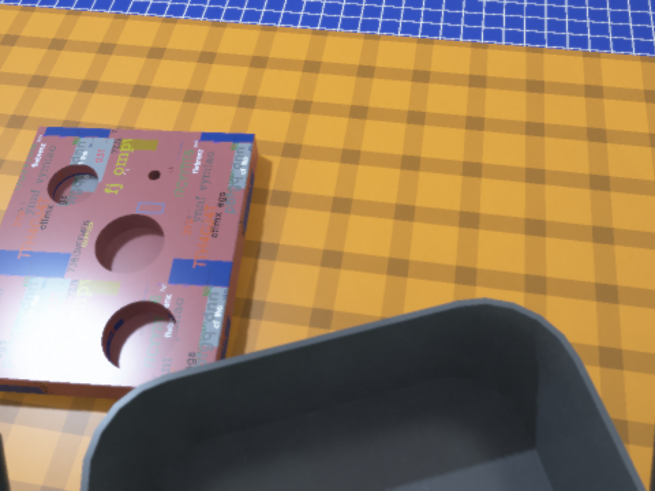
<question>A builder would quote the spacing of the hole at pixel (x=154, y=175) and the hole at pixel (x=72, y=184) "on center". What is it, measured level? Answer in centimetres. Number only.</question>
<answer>4</answer>
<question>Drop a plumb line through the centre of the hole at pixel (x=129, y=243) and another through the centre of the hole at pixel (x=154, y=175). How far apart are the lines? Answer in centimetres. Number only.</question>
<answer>4</answer>
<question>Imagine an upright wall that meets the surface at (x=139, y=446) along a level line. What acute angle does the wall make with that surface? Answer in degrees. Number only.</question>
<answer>0</answer>
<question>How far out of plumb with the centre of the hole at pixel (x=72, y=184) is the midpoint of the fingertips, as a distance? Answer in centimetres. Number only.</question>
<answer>19</answer>
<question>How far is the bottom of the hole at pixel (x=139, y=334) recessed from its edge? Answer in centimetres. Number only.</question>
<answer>1</answer>
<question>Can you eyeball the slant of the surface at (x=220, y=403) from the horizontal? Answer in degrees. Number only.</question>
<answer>90</answer>
